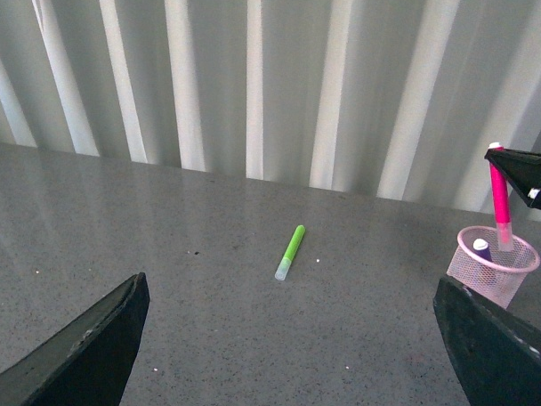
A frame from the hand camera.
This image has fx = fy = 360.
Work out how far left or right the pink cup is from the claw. 10.6 inches to the right, roughly.
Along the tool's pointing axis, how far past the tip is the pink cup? 9.5 inches from the fingertips.
